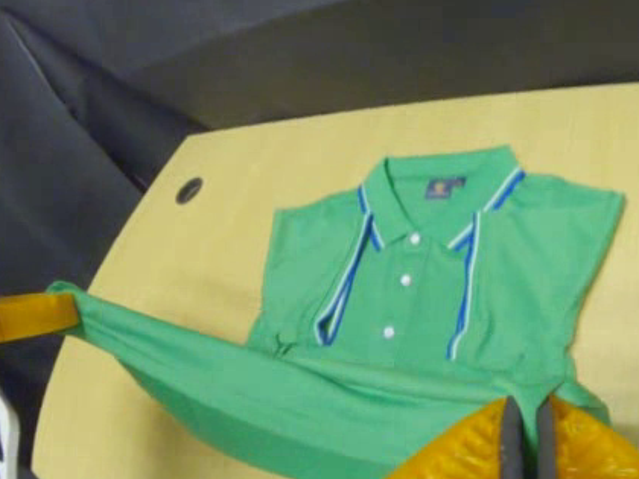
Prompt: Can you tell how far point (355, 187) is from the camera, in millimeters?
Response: 548 millimeters.

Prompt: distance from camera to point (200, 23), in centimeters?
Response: 60.5 centimeters.

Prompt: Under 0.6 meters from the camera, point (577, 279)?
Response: Yes.

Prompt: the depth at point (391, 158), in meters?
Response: 0.541 meters.

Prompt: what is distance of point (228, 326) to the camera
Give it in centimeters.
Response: 51.1 centimeters.

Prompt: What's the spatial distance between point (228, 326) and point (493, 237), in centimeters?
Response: 29.5 centimeters.

